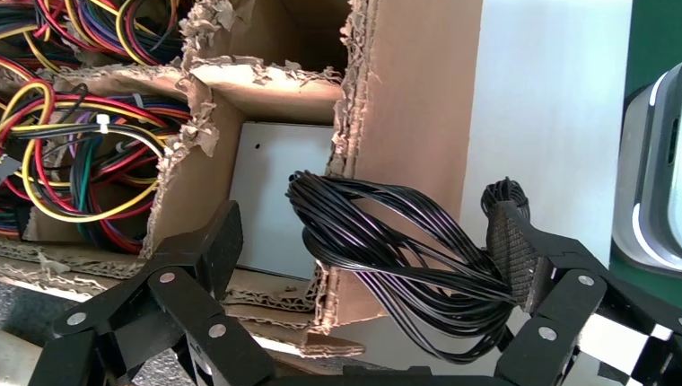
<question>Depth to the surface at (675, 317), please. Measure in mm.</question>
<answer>I'd estimate 93 mm.</answer>
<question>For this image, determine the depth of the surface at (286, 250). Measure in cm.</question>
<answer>It's 21.8 cm away.</answer>
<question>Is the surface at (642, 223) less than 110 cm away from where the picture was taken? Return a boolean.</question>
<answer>true</answer>
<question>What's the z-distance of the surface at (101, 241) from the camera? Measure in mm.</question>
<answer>Around 218 mm.</answer>
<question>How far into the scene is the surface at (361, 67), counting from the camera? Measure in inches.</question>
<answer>The surface at (361, 67) sits about 6.2 in away.</answer>
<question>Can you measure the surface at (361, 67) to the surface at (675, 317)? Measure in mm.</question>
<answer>It's about 126 mm.</answer>
